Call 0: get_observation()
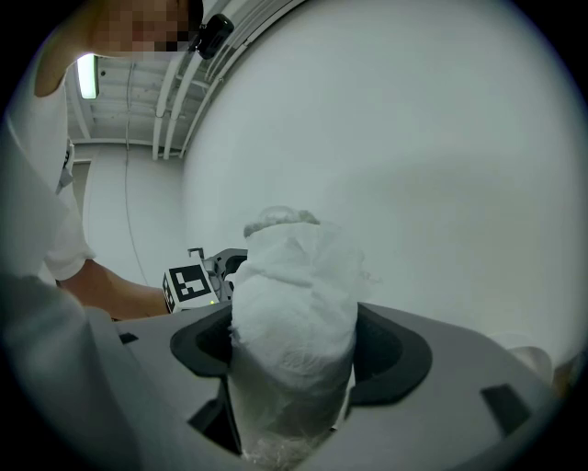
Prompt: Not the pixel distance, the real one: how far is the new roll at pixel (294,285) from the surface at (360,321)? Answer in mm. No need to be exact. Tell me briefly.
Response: About 43 millimeters.

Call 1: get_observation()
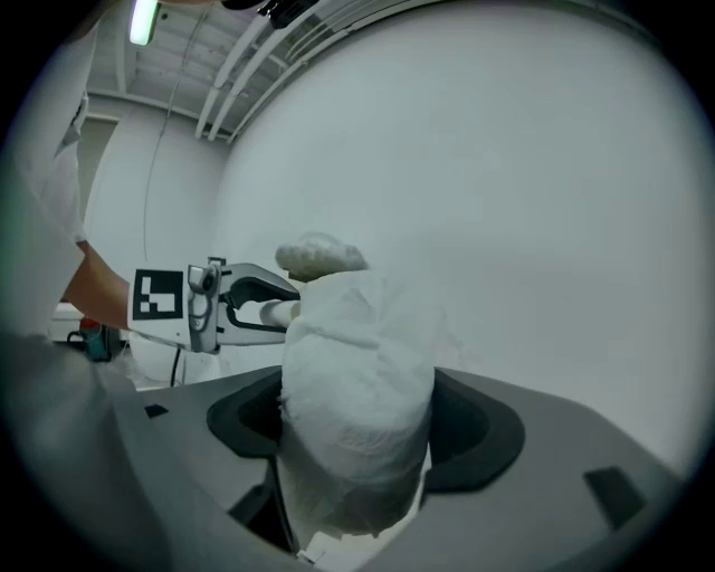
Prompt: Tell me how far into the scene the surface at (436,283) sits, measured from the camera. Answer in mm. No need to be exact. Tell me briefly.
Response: About 266 millimeters.

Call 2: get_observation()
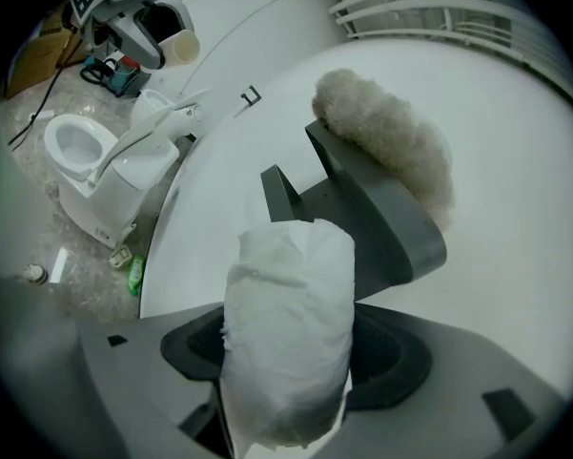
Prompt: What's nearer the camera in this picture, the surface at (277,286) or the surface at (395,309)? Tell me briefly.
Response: the surface at (277,286)

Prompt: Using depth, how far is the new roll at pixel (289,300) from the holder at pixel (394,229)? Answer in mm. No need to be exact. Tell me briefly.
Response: Estimated: 64 millimeters.

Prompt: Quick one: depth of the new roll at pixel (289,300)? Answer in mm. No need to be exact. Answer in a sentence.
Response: It's roughly 71 millimeters from the lens.

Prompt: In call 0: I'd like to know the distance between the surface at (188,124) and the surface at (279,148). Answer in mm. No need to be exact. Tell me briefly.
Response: Straight line: 2211 millimeters.

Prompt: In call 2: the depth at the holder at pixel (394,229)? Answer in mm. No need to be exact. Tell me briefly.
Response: Estimated at 60 millimeters.

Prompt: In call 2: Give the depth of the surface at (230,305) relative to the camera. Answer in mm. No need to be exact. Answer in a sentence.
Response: It's 79 millimeters away.

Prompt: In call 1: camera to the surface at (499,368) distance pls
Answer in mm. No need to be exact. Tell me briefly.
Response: Somewhere near 199 millimeters.

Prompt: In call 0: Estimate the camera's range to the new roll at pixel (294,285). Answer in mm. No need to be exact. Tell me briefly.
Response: Around 64 millimeters.

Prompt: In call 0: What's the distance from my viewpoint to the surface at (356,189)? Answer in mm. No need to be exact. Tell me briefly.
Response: Maybe 271 millimeters.

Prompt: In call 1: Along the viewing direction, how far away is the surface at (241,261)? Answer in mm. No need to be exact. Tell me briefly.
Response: Roughly 756 millimeters from the viewpoint.

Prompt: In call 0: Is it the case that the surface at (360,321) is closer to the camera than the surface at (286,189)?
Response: yes

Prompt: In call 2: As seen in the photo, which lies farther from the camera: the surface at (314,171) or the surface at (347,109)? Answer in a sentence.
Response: The surface at (314,171) is deeper.

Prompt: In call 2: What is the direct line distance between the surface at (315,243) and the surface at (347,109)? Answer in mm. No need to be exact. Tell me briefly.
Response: ~99 millimeters

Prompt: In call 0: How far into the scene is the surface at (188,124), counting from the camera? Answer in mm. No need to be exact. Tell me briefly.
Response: About 1390 millimeters from the camera.

